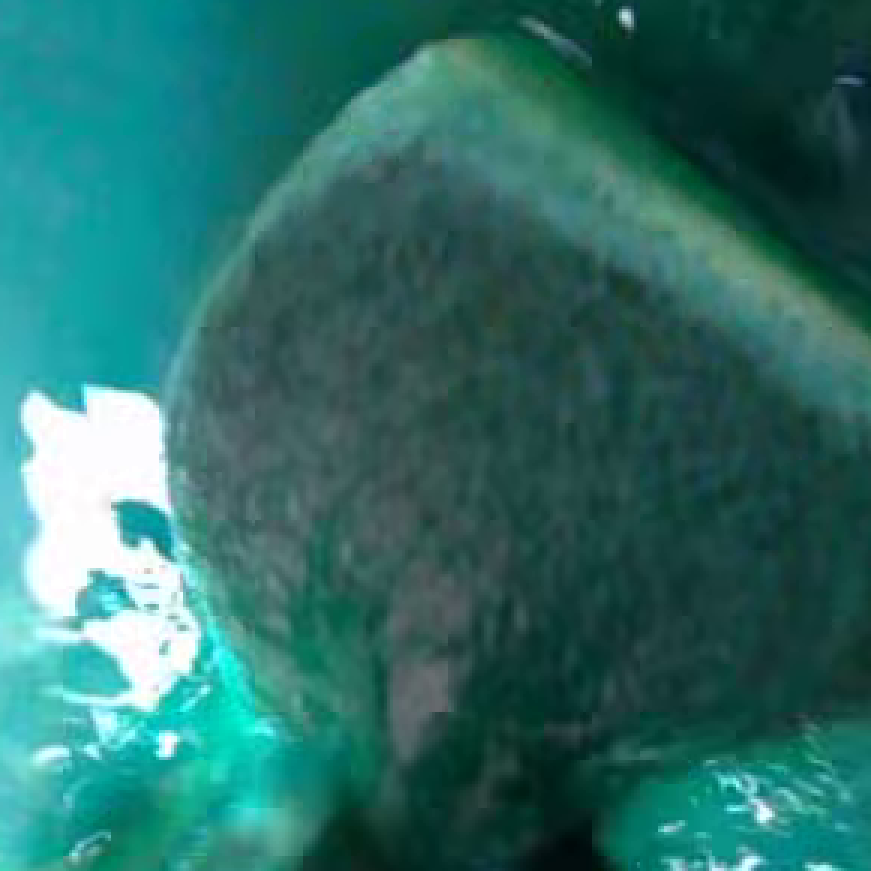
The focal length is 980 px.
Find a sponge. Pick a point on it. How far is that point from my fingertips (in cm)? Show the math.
Where the fingertips would meet: at (444, 830), depth ~ 9.5 cm
Sponge: at (623, 515), depth ~ 8.4 cm
Forward = object depth - fingertip depth = 8.4 - 9.5 = -1.1 cm
Right of the fingertips ~ 1.6 cm
Down from the fingertips ~ -3.1 cm
Distance = sqrt(forward**2 + right**2 + down**2) = sqrt((-1.1)**2 + 1.6**2 + (-3.1)**2) = 3.7 cm
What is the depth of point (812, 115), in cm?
8.0
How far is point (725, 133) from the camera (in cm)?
8.2
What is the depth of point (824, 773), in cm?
10.1
